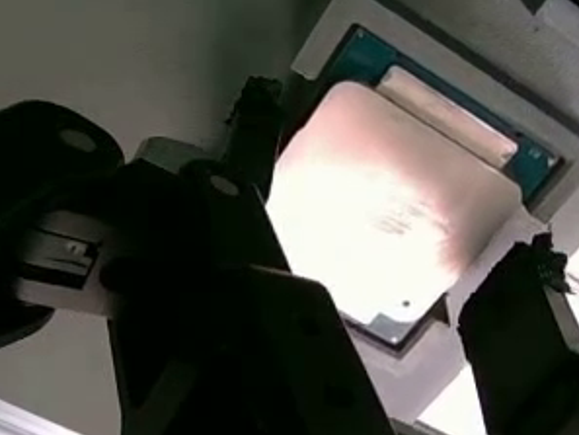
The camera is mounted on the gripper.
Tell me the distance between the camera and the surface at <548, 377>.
It's 12 centimetres away.
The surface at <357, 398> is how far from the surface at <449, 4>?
It's about 9 centimetres.
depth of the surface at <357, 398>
Roughly 8 centimetres.
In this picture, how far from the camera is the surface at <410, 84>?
Roughly 14 centimetres.
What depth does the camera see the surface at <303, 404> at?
It's roughly 7 centimetres from the lens.
